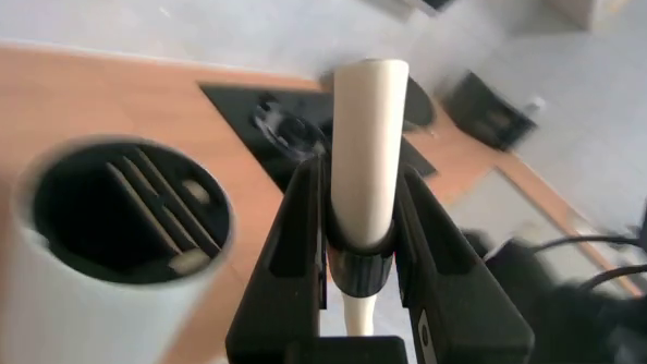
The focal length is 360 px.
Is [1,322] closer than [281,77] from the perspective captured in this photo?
Yes

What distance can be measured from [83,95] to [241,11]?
394mm

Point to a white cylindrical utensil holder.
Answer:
(86, 302)

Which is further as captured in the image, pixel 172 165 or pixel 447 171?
pixel 447 171

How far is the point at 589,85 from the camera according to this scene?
170.9 cm

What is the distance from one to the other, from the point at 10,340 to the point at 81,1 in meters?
0.58

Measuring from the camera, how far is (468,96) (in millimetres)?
1850

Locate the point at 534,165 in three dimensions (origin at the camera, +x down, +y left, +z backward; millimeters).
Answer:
(-92, -1147, -1900)

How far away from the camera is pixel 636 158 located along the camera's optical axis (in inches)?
64.66

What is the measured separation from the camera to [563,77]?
176.9 centimetres

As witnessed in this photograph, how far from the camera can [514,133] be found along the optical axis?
181.2 cm

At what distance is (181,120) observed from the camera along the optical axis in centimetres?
67.1

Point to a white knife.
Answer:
[363,171]

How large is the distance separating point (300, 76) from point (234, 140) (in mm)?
476

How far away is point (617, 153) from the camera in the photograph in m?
1.68

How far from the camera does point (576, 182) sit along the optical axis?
1798 mm

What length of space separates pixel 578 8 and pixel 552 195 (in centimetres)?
87.1

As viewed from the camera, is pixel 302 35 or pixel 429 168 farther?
pixel 429 168

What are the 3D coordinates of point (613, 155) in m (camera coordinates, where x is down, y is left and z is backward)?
(-0.131, -1.423, -1.692)
